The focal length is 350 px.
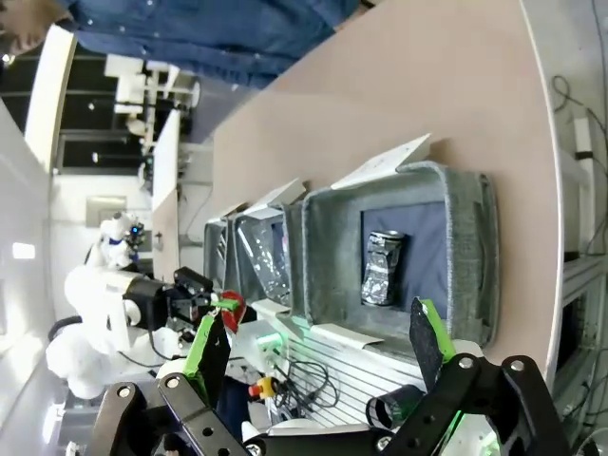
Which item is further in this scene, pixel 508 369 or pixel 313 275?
pixel 313 275

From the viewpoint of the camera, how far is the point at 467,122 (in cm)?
42.0

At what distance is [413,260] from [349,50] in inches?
18.86

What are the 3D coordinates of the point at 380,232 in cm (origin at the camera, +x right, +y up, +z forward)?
(11.9, 0.8, 49.2)

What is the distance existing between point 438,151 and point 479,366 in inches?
17.15

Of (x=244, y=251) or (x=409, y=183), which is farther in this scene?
(x=244, y=251)

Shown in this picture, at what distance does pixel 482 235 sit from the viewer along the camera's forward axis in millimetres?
356

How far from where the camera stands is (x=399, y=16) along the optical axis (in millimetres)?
522

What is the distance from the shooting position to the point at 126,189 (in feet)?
13.39

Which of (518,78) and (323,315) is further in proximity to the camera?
(323,315)

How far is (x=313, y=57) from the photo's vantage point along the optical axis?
0.77 meters

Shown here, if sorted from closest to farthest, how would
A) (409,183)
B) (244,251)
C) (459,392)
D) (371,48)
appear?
(459,392) < (409,183) < (371,48) < (244,251)

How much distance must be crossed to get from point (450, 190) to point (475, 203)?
0.165 feet

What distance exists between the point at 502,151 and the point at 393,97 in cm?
24.5

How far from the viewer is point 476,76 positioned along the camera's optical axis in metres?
0.40

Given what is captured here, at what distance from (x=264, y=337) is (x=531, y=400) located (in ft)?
3.36

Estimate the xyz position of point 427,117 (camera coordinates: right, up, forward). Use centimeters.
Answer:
(19.9, 18.7, 48.9)

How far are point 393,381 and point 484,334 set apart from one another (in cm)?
26.6

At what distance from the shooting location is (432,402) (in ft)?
0.26

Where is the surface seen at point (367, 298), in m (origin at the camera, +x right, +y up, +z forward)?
(0.102, -0.089, 0.498)

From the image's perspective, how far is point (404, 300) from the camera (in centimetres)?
46.7

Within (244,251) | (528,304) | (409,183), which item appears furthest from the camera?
(244,251)

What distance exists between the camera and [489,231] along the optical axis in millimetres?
366
